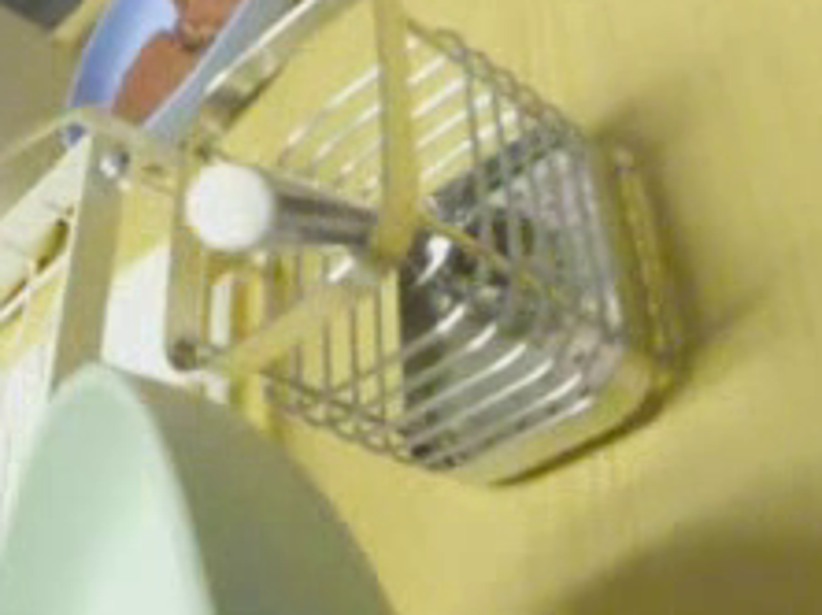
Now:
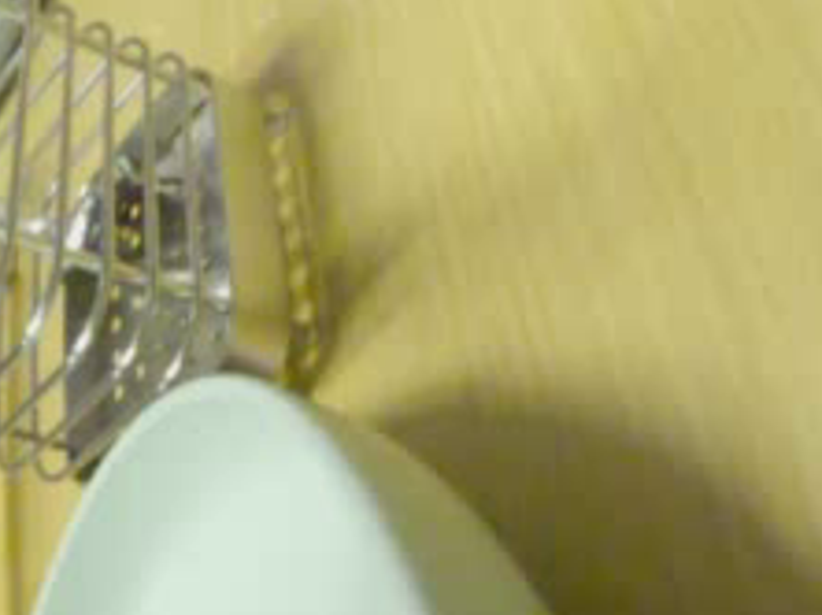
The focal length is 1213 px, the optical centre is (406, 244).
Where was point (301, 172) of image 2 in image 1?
[653, 217]
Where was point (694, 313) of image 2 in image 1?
out of view
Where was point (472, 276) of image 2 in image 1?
out of view
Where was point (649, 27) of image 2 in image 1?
out of view
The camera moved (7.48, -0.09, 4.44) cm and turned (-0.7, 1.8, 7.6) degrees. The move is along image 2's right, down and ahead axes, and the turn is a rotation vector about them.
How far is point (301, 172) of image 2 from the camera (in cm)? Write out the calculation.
In image 1: (653, 217)
Lens distortion: too large to triangulate
Estimated depth ~ 27.1 cm
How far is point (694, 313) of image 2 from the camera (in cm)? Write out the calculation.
In image 1: out of view, so can't triangulate
Estimated depth ~ 17.1 cm
